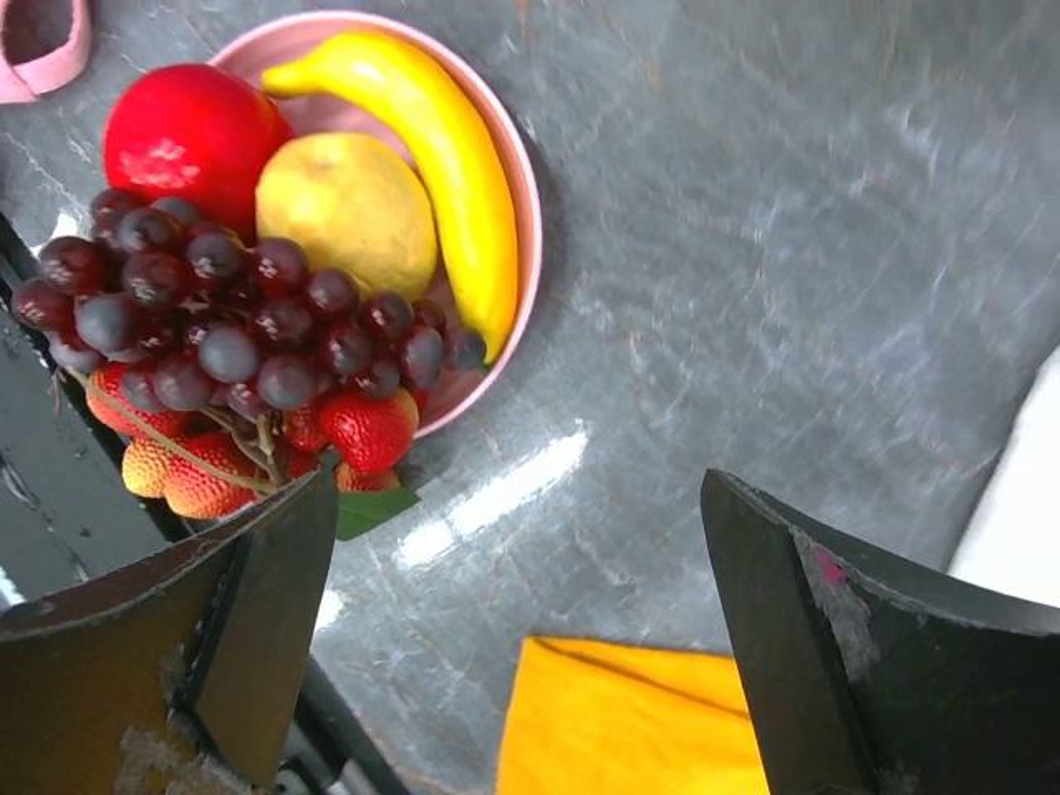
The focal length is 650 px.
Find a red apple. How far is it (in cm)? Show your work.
Location: (191, 125)
Edge pixels: (111, 107), (263, 164)
Apparent span = √((263 − 111)² + (164 − 107)²) = 162 px
Actual span ≈ 6.5 cm
Distance = focal length × actual span / apparent span = 650 × 6.5 / 162 = 26.1 cm
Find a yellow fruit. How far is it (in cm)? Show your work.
Location: (348, 207)
Edge pixels: (267, 164), (438, 250)
Apparent span = √((438 − 267)² + (250 − 164)²) = 191 px
Actual span ≈ 7.5 cm
Distance = focal length × actual span / apparent span = 650 × 7.5 / 191 = 25.5 cm
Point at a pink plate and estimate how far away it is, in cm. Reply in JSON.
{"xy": [527, 216], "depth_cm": 28.4}
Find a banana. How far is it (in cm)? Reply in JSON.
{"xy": [431, 149], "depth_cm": 27.1}
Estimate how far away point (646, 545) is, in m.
0.33
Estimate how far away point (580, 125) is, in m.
0.30
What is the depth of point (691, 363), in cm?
30.8
